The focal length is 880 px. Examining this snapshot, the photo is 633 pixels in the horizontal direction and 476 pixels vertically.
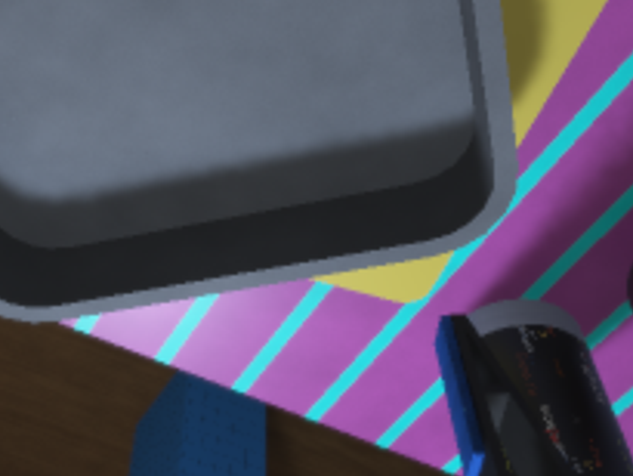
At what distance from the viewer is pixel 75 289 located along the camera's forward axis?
1.130 feet

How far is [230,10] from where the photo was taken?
0.978 feet

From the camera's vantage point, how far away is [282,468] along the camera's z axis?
2.063m

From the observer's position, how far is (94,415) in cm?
192.7

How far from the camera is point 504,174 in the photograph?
307 millimetres

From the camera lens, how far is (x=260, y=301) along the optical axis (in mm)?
394

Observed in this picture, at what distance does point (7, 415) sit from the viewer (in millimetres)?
1918
